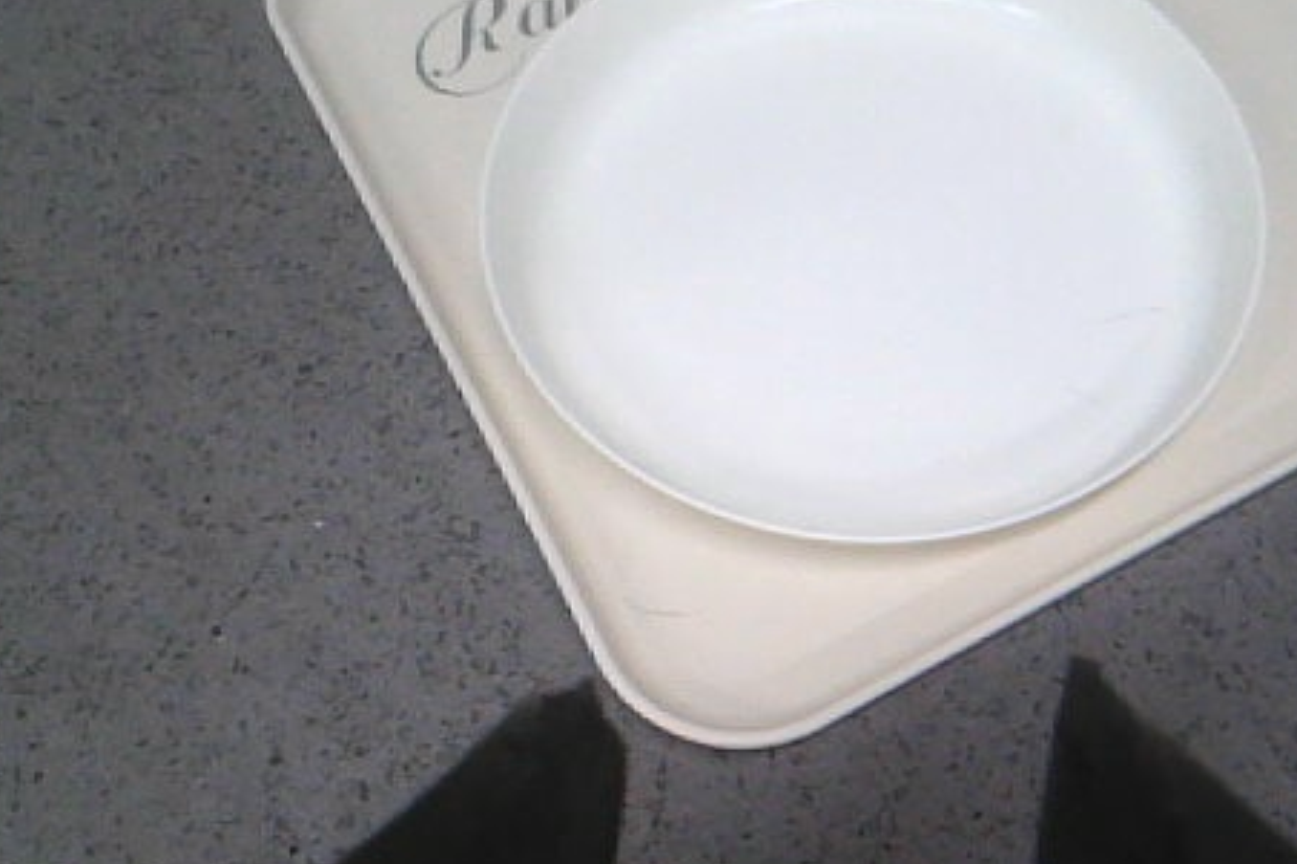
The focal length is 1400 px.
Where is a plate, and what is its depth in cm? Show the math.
Position in the image: (870, 213)
Edge pixels: (483, 226), (1261, 226)
Size in the image = 1261 - 483 = 778 px
True size ≈ 18.4 cm
Distance = focal length × true size / size in the image = 1400 × 18.4 / 778 = 33.1 cm
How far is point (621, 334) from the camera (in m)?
0.34
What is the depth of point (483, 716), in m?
0.30
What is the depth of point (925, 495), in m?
0.32
